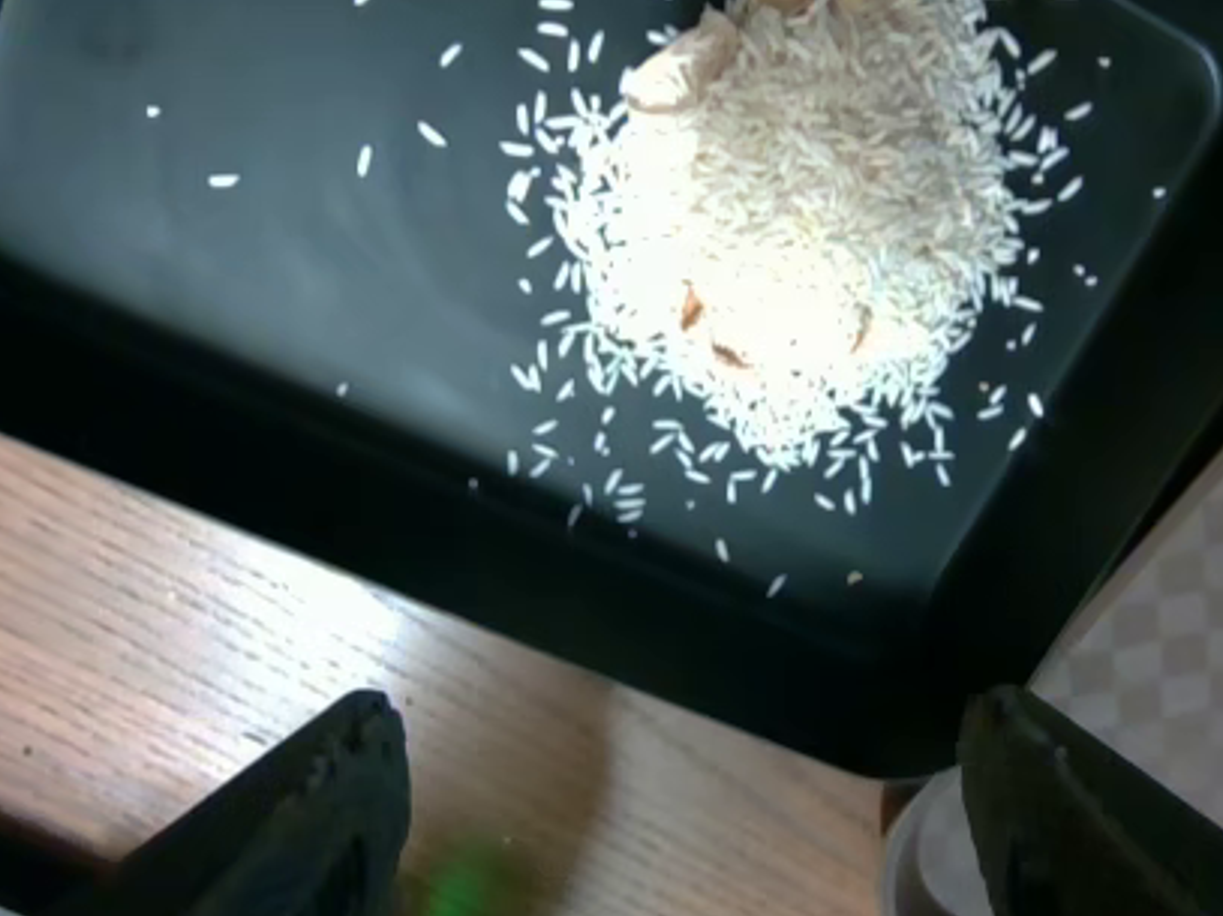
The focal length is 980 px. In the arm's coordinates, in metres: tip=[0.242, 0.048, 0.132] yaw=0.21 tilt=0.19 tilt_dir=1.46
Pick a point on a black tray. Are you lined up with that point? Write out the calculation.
Black tray: at (139, 316)
Going straight down, the gripper lands at: (638, 376)
Error right in the picture ≈ -0.114 m
Error up in the picture ≈ 0.014 m
Picture right, in the arm's axes = (cos(yaw), sin(yaw)) = (cos(0.21), sin(0.21)) = (0.978, 0.208)
Picture up, in the arm's axes = (-sin(yaw), cos(yaw)) = (-0.208, 0.978)
Move = error right × picture right + error up × picture up = -0.114 × (0.978, 0.208) + 0.014 × (-0.208, 0.978) = (-0.114, -0.010) m
Target = tip + move = (0.242, 0.048) + (-0.114, -0.010) = (0.128, 0.038) m
Length of the move = √((-0.114)² + (-0.010)²) = 0.114 m
Lined up (within 0.02 m)? 0.114 ≥ 0.02, so no
